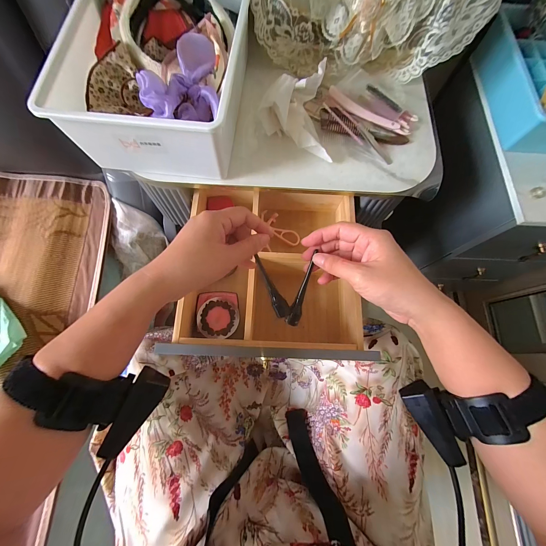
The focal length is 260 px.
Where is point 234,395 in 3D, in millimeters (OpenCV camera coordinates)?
(-77, 245, 512)

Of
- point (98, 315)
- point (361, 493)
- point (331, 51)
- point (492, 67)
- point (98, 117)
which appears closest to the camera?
point (98, 315)

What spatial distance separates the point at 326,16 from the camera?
0.379 meters

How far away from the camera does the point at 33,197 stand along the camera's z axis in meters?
0.526

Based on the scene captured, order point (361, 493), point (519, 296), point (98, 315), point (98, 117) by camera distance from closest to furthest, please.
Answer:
point (98, 315) < point (98, 117) < point (361, 493) < point (519, 296)

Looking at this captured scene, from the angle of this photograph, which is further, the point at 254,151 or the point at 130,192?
the point at 130,192

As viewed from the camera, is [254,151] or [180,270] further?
[254,151]

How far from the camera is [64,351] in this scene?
0.187 meters

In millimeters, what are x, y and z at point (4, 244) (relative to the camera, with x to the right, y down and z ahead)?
(-526, -56, 500)

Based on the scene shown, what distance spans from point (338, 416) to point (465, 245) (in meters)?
0.454

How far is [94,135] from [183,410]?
416mm

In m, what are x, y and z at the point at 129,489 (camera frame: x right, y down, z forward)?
(-0.216, 0.325, 0.383)

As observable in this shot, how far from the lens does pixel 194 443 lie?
15.91 inches

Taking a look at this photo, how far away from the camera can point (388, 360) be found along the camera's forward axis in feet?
1.473

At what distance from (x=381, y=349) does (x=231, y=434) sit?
30.3 centimetres

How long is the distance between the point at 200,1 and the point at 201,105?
18.7cm

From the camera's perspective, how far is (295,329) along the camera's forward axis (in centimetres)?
42.6

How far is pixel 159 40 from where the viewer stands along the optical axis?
0.341 meters

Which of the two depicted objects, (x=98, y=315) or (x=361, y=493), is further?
(x=361, y=493)

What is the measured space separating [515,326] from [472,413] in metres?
0.877

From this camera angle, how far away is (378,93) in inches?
16.08

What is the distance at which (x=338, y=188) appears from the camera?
0.375 metres

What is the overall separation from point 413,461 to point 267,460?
0.234m
